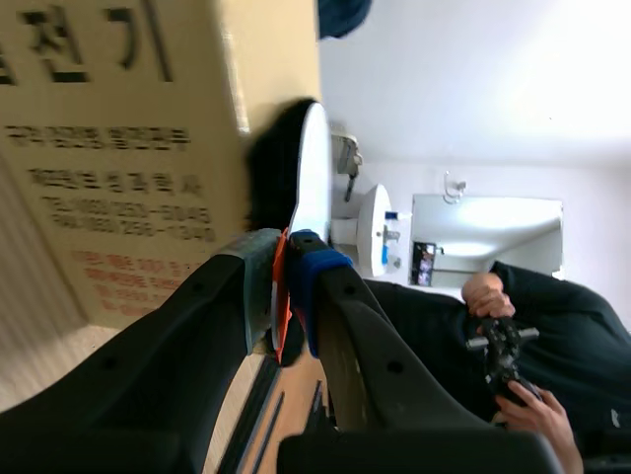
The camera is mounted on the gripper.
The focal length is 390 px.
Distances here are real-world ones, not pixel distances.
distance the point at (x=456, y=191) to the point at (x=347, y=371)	250.3 centimetres
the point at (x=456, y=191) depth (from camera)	241.2 centimetres
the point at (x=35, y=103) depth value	12.5 centimetres
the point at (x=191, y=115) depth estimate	11.3 centimetres
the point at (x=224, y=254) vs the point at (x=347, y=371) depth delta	2.7 centimetres
